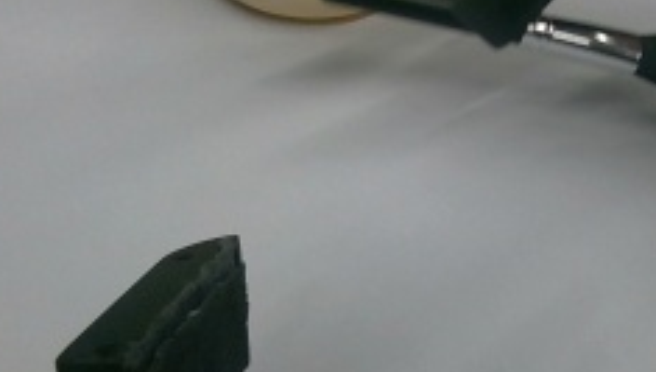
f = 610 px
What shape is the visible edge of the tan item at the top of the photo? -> Its visible edge is curved, like part of a circle.
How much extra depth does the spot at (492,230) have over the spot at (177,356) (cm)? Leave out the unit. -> 12.8
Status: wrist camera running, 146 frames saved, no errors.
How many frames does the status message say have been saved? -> 146 frames
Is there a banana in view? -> No, there is no banana in view.
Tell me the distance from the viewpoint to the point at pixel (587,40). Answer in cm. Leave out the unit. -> 22.3
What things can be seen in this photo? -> There is a dark gripper finger, a black object with a shiny silver metal section, and part of a tan item with a curved edge, all over a pale surface.
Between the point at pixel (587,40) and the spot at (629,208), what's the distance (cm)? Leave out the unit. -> 6.6
